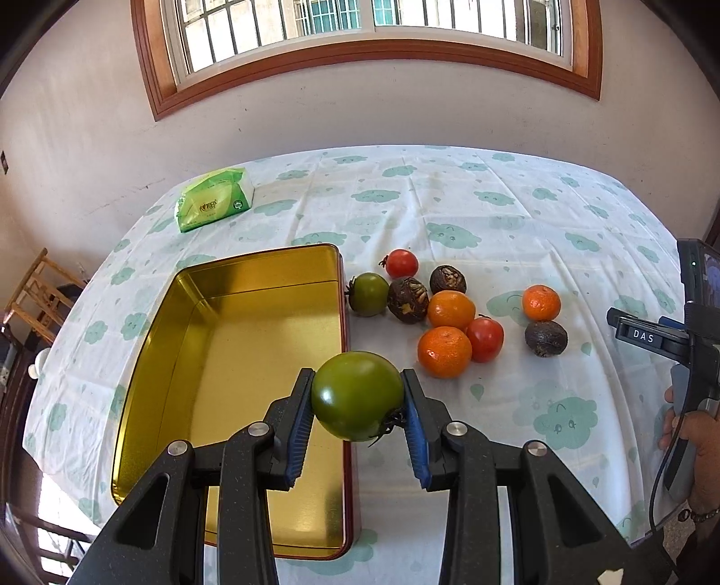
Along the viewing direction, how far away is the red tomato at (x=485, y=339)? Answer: around 19.0 cm
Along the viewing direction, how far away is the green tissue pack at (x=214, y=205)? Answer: around 38.4 cm
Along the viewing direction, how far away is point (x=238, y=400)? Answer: around 20.3 cm
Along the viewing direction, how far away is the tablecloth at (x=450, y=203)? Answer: around 36.4 cm
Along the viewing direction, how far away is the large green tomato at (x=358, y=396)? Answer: around 9.1 cm
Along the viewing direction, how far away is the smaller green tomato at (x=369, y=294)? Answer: around 22.7 cm
